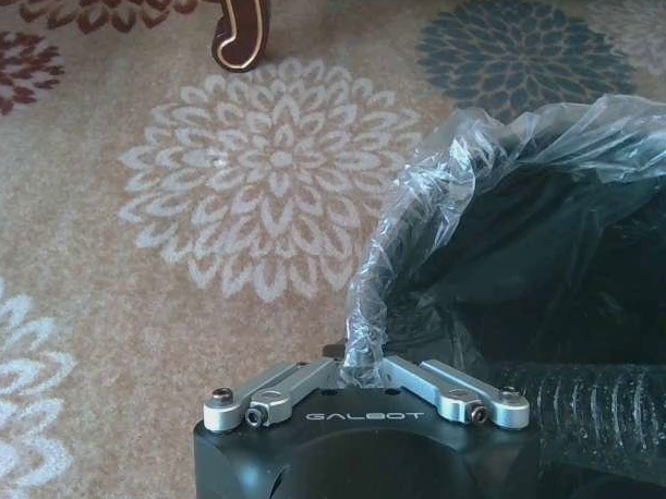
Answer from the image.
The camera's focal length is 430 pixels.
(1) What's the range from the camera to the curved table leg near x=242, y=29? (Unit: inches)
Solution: 25.6
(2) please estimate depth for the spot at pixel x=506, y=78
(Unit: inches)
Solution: 28.6
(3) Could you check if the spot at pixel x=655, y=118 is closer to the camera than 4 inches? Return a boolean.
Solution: false
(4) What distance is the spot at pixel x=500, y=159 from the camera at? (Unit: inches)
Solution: 6.9
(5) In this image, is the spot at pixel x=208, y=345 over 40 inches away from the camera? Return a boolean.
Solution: false
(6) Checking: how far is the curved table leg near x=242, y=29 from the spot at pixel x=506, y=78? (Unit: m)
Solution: 0.439
